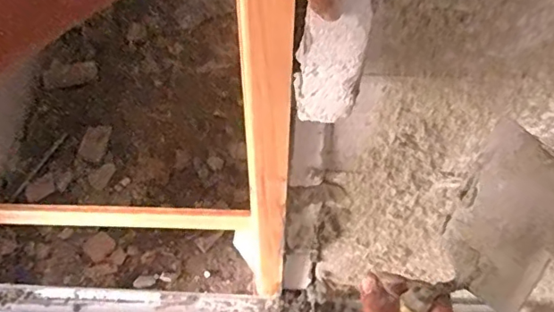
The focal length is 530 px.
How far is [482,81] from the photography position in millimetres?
572

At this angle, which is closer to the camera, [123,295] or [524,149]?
[524,149]

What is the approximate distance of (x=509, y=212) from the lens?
1.323ft

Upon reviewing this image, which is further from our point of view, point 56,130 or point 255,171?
point 56,130

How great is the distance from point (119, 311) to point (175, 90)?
92.2 centimetres

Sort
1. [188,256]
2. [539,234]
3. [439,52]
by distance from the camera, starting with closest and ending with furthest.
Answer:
[539,234] < [439,52] < [188,256]

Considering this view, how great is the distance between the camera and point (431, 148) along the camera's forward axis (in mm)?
680

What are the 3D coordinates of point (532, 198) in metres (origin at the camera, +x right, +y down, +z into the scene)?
(0.174, 0.030, 0.383)

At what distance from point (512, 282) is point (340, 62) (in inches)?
8.24

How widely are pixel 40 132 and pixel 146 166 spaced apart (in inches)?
13.94

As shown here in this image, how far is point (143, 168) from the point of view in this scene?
5.379 ft

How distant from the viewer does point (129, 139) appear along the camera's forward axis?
168.5 cm

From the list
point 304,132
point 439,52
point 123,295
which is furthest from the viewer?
point 123,295

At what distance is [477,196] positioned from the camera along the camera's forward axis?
1.396 feet

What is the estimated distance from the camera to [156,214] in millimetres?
1066

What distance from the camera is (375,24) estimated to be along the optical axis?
20.07 inches

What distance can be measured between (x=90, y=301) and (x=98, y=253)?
0.39m

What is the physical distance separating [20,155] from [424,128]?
136.7cm

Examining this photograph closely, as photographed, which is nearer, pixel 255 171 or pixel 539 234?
pixel 539 234

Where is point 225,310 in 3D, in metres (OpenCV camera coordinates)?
(-0.108, 0.318, 1.091)

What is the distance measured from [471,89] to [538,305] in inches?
27.31

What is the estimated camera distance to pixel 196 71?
187.8 centimetres

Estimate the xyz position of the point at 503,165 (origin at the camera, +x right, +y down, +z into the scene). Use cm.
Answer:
(16.2, 0.7, 40.1)
